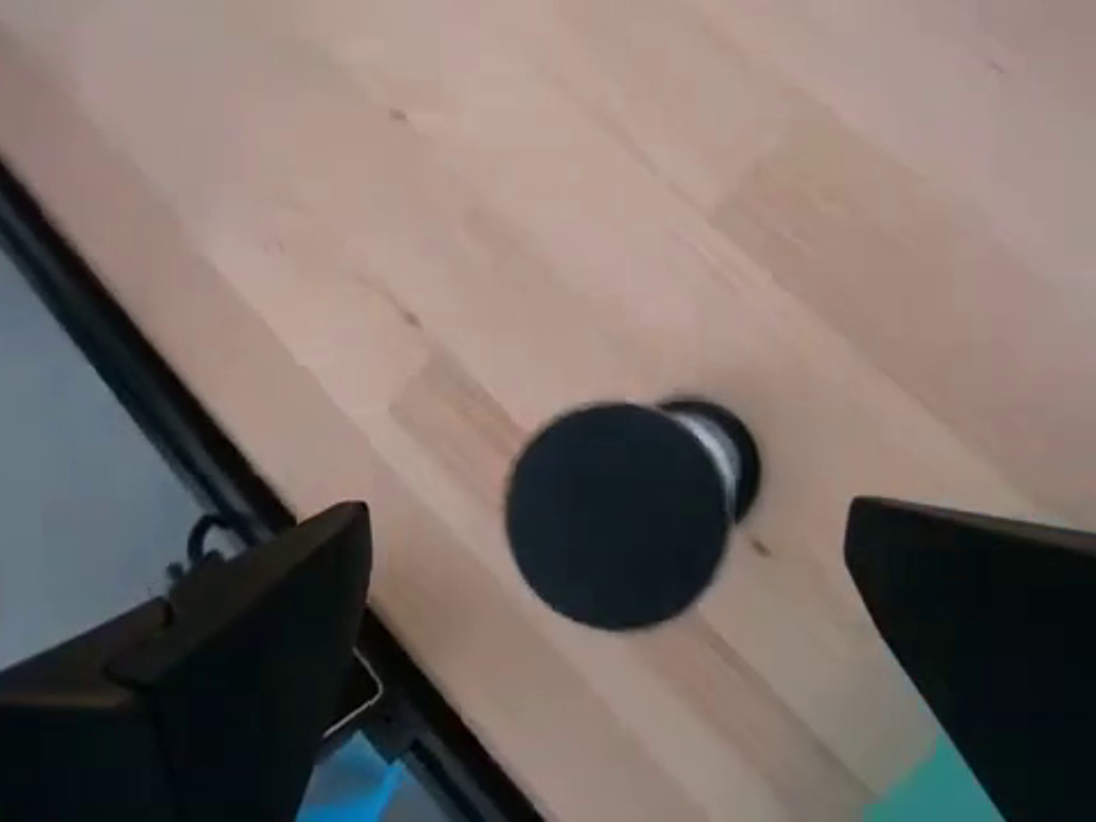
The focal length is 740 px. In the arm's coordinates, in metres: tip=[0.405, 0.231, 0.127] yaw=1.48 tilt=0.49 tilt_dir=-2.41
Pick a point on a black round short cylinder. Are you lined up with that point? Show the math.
Black round short cylinder: at (626, 498)
Where the gripper would land: (675, 500)
Offset right in the image ≈ -0.010 m
Offset up in the image ≈ 0.000 m
Image right, in the arm's axes = (cos(yaw), sin(yaw)) = (cos(1.48), sin(1.48)) = (0.091, 0.996)
Image up, in the arm's axes = (-sin(yaw), cos(yaw)) = (-0.996, 0.091)
Move = offset right × image right + offset up × image up = -0.010 × (0.091, 0.996) + 0.000 × (-0.996, 0.091) = (-0.001, -0.010) m
Target = tip + move = (0.405, 0.231) + (-0.001, -0.010) = (0.404, 0.221) m
Length of the move = √((-0.001)² + (-0.010)²) = 0.010 m
Lined up (within 0.02 m)? 0.010 < 0.02, so yes
